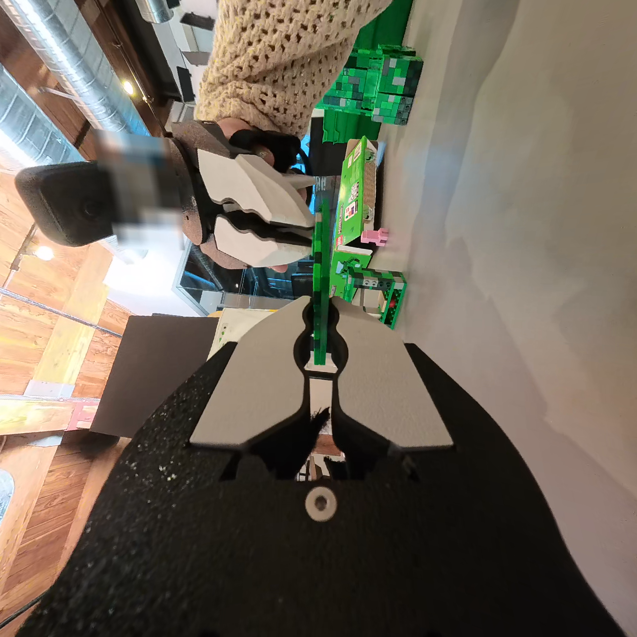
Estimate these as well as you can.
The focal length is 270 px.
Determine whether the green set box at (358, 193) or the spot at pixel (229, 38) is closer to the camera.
the spot at pixel (229, 38)

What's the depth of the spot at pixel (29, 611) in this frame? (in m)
approx. 2.70 meters

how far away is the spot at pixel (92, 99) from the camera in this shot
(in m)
approx. 2.09 meters

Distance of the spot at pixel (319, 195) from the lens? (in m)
approx. 3.96 meters

